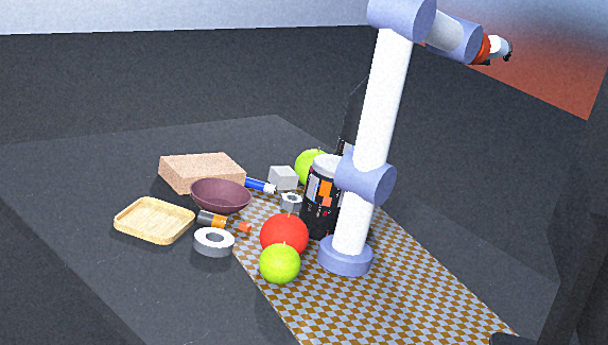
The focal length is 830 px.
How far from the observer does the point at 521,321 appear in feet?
4.53

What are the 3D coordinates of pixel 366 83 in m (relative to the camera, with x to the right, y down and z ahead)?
(0.114, -0.162, 1.505)

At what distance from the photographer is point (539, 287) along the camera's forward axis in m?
1.50

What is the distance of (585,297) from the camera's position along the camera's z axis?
1122 mm

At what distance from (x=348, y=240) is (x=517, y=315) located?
319mm

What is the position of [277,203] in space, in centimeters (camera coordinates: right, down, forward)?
(-5.1, 6.0, 159.8)

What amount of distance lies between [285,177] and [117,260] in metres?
0.45

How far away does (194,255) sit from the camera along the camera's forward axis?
1.36 metres

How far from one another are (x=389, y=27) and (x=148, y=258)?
52.5 centimetres

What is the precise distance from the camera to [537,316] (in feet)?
4.61

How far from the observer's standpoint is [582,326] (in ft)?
3.68

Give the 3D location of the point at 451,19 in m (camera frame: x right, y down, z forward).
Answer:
(0.247, -0.256, 1.385)

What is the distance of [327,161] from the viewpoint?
146.9 centimetres

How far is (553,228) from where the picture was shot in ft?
4.54

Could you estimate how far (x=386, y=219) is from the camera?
1.63 m
